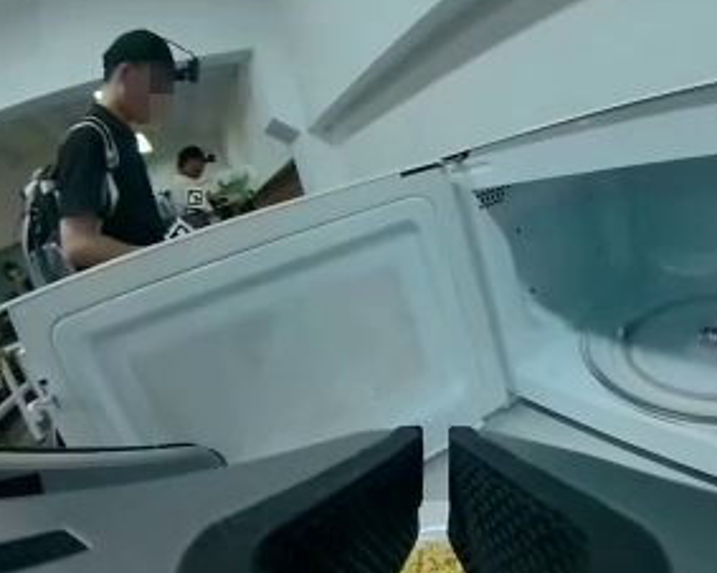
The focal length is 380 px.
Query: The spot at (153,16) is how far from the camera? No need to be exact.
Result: 80 inches
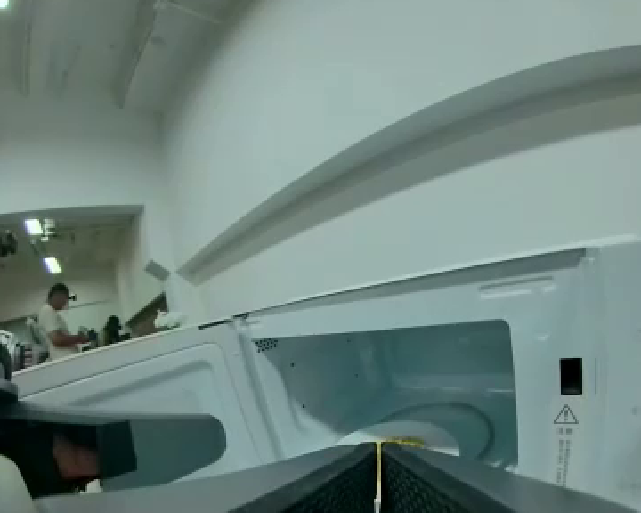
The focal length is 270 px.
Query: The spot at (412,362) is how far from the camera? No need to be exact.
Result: 18 inches
